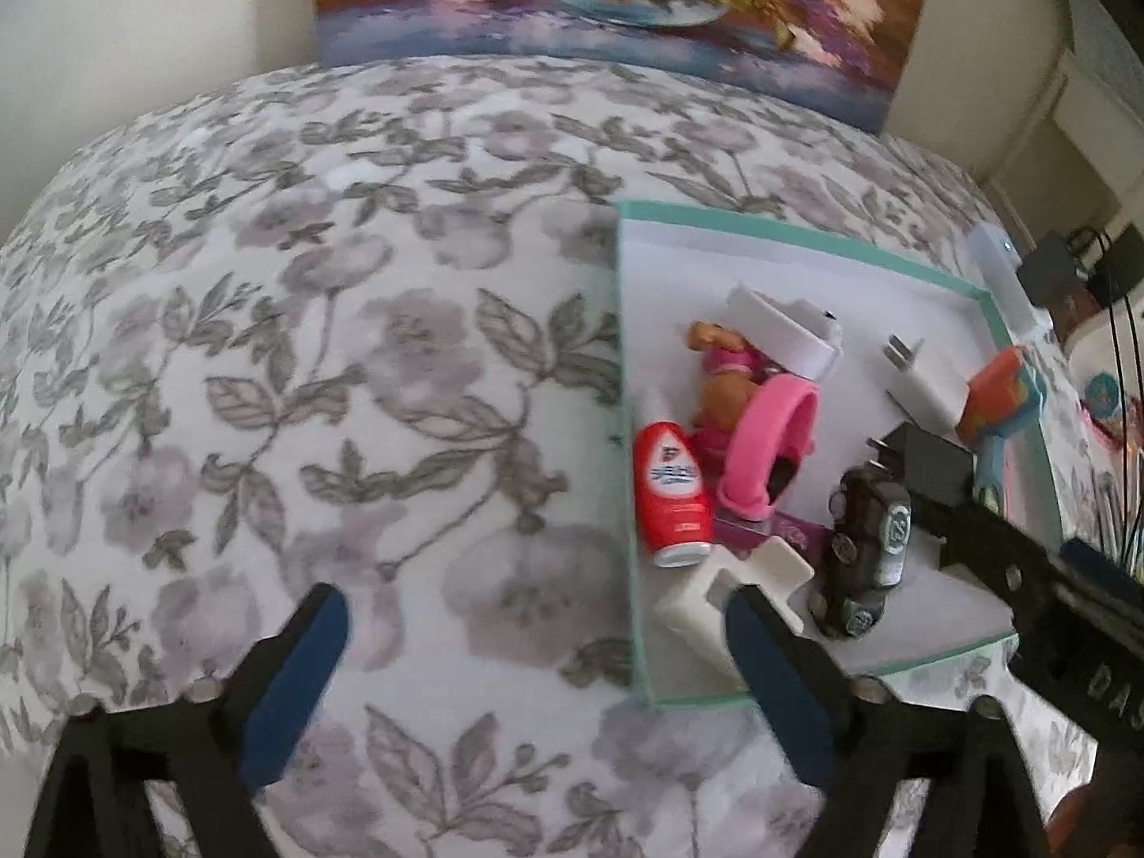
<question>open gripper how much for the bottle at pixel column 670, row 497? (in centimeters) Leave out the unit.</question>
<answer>2.5</answer>
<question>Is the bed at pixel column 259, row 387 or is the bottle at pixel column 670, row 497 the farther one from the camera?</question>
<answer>bed</answer>
